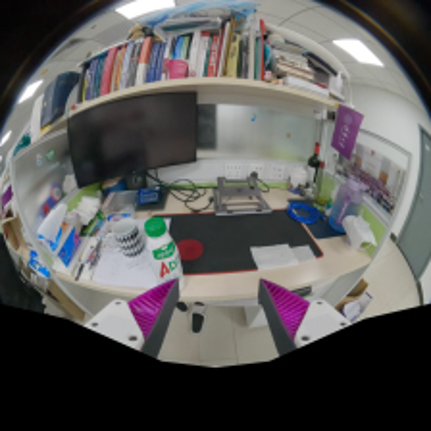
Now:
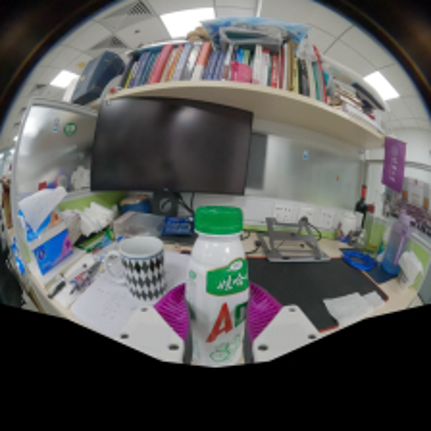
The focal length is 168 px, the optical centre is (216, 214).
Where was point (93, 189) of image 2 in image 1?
[80, 186]
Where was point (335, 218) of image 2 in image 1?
[286, 172]
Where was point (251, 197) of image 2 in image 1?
[204, 160]
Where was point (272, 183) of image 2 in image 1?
[222, 146]
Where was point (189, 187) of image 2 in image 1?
[151, 165]
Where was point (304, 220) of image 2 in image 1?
[254, 175]
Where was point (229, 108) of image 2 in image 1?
[174, 93]
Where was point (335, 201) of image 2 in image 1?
[287, 155]
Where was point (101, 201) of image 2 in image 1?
[88, 192]
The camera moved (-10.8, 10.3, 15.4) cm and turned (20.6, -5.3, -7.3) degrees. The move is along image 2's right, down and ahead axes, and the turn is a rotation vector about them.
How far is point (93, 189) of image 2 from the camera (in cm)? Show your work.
Same point in image 1: (80, 186)
Lens distortion: too large to triangulate
Depth ≈ 45.8 cm
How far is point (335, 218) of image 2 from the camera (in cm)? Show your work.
Same point in image 1: (286, 172)
Lens distortion: too large to triangulate
Depth ≈ 65.9 cm
